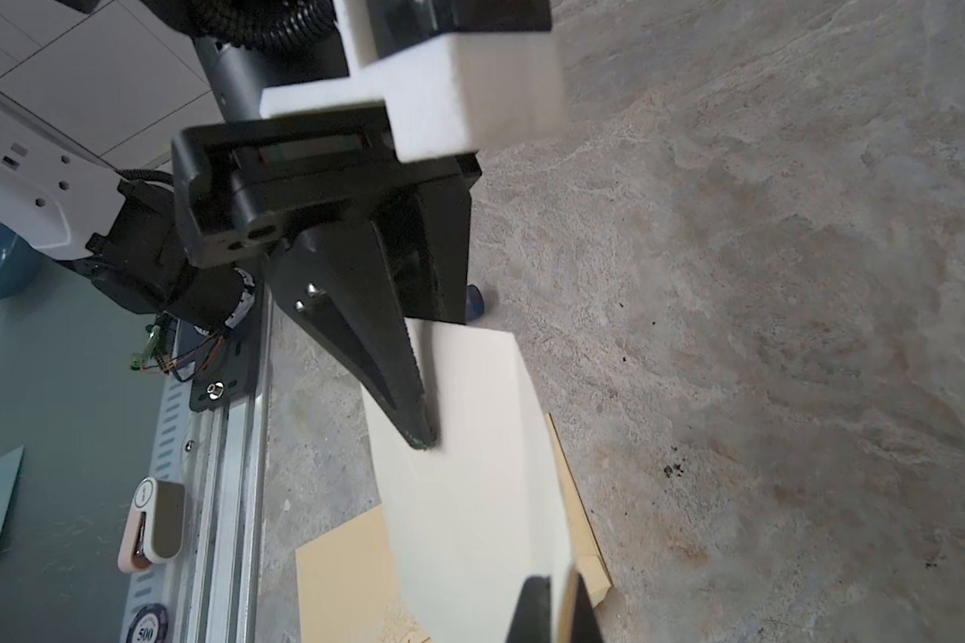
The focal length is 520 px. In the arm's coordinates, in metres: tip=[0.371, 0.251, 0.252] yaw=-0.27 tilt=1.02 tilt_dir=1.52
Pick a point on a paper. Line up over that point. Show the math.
Paper: pixel (467, 477)
Going straight down, the gripper lands at: (673, 617)
Offset right in the image ≈ -0.046 m
Offset up in the image ≈ 0.037 m
Image right, in the arm's axes = (cos(yaw), sin(yaw)) = (cos(-0.27), sin(-0.27)) = (0.964, -0.267)
Image up, in the arm's axes = (-sin(yaw), cos(yaw)) = (0.267, 0.964)
Move = offset right · image right + offset up · image up = -0.046 · (0.964, -0.267) + 0.037 · (0.267, 0.964) = (-0.034, 0.048) m
New position = tip + move = (0.371, 0.251) + (-0.034, 0.048) = (0.337, 0.299) m
Length of the move = √((-0.034)² + 0.048²) = 0.059 m
Lined up before the move (within 0.02 m)? 0.059 ≥ 0.02, so no
